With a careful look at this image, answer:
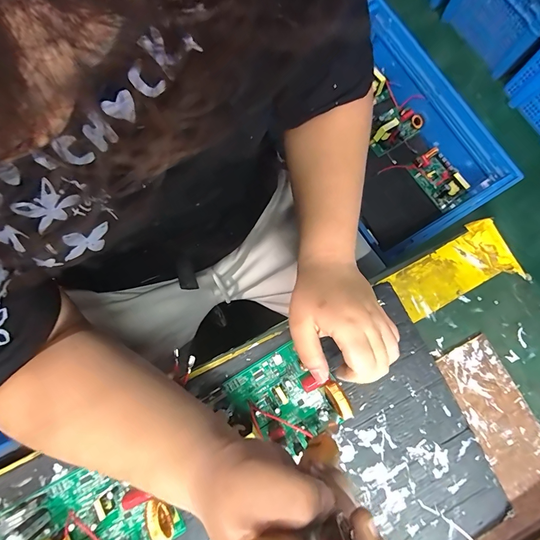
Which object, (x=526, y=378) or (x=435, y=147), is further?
(x=435, y=147)

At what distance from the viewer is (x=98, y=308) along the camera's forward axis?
45.0cm

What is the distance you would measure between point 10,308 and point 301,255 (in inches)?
10.13

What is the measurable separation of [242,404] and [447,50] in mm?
1764

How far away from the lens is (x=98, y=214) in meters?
0.27

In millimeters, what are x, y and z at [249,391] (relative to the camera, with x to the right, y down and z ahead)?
(-21, 123, 340)

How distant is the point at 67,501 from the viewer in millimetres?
313

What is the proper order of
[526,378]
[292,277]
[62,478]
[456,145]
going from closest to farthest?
[62,478]
[526,378]
[292,277]
[456,145]

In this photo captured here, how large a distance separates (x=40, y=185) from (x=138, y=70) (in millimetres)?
99

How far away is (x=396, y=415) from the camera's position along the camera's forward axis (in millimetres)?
343

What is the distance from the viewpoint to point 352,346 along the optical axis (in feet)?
0.94

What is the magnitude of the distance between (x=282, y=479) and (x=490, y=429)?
0.957 feet

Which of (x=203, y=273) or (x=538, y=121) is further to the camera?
(x=538, y=121)

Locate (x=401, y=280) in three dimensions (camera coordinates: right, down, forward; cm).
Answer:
(14.9, 1.2, 37.8)

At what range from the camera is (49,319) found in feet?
0.95

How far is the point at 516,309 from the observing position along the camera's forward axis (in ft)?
1.24

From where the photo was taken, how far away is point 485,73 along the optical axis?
55.10 inches

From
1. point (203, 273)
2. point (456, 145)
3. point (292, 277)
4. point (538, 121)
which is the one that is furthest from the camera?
point (538, 121)

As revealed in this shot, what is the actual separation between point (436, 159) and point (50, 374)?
93.5 cm

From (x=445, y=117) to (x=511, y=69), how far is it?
3.002 feet

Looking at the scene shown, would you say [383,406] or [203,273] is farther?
[203,273]

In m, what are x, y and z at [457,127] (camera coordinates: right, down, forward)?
(0.445, -0.337, 0.790)

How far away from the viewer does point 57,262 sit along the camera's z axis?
295 millimetres
